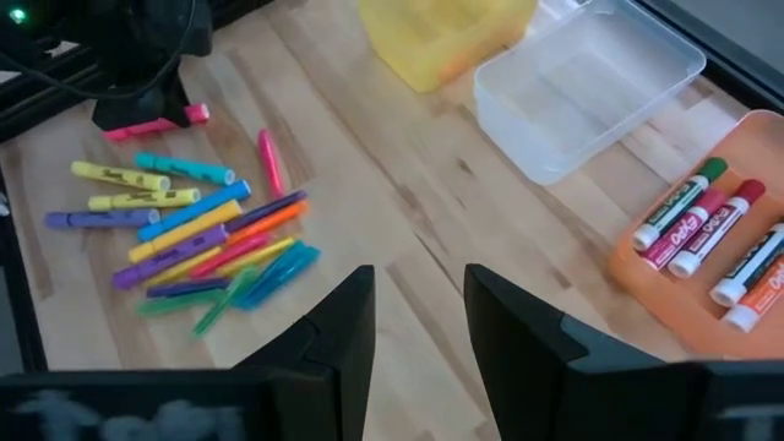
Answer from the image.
In standard image coordinates, is the x value of the green-capped marker at pixel (668, 213) greater than half the image width?
[1] no
[2] yes
Answer: [2] yes
In the camera's view, which way would the green-capped marker at pixel (668, 213) need to slide to line up with the pink marker at pixel (197, 110): left or right?
[1] left
[2] right
Answer: [1] left
Fill the blank with right or left so the sentence is incorrect for the camera view: 'The gripper is not to the ___ of the red marker at pixel (670, 243).'
[1] left
[2] right
Answer: [1] left
In a mirror-image copy of this photo, is the pink marker at pixel (197, 110) to the right or left of the red marker at pixel (670, 243)?
[1] right
[2] left
Answer: [1] right
If y counts upward from the bottom of the image, does min(y of the red marker at pixel (670, 243), y of the pink marker at pixel (197, 110)) equal the y of the red marker at pixel (670, 243)?
[1] no
[2] yes
Answer: [2] yes
